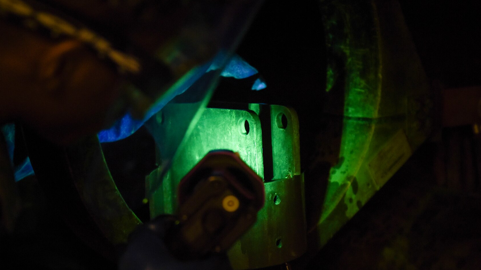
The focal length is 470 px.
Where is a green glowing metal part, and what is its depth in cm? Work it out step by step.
Location: (271, 166)
Edges: (218, 108), (288, 260)
Size in pixels = sqrt((288 - 218)^2 + (260 - 108)^2) = 167 px
Physical size ≈ 21.5 cm
Depth = focal length * physical size / size in pixels = 470 * 21.5 / 167 = 60.5 cm
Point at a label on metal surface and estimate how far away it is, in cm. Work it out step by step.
Location: (389, 158)
Edges: (373, 181), (405, 135)
Size in pixels = sqrt((405 - 373)^2 + (181 - 135)^2) = 56 px
Physical size ≈ 7.3 cm
Depth = focal length * physical size / size in pixels = 470 * 7.3 / 56 = 61.3 cm
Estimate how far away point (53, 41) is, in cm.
37.7
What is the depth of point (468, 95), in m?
0.59
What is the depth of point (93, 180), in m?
0.55
